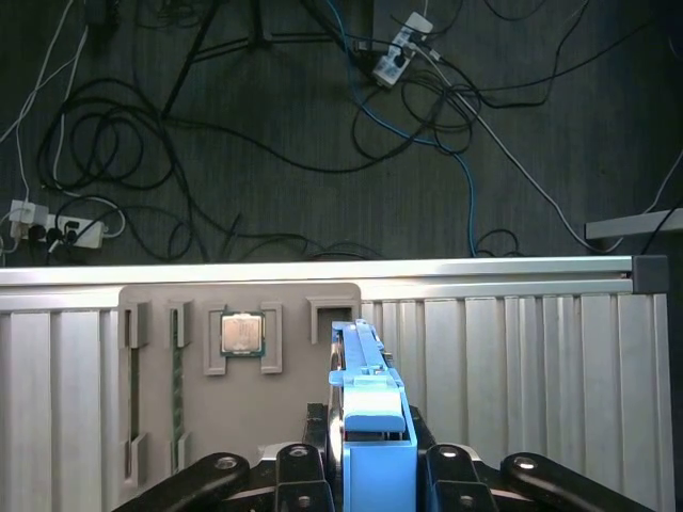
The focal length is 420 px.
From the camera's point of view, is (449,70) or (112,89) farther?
(449,70)

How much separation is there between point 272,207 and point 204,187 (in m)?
0.198

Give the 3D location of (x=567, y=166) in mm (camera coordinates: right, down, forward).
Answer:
(702, -293, 1303)

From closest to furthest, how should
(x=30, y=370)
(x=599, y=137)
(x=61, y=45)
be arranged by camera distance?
(x=30, y=370), (x=61, y=45), (x=599, y=137)

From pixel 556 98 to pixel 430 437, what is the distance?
57.40 inches

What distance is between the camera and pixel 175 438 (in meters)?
0.351

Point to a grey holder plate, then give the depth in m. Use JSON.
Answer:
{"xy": [240, 427], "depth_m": 0.361}

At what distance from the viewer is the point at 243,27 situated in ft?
3.930

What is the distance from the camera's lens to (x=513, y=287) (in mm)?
403

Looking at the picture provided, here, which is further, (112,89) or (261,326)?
(112,89)

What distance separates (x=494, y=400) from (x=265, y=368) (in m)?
0.217

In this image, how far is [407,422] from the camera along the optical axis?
12.4cm

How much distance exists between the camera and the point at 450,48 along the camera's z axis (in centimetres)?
127.7

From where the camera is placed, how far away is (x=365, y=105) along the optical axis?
1.242 meters

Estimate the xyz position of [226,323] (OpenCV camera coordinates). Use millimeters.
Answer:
(-96, 52, 354)

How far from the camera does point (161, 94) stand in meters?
1.179

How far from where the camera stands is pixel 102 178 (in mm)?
1154

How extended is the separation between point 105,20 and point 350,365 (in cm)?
139.3
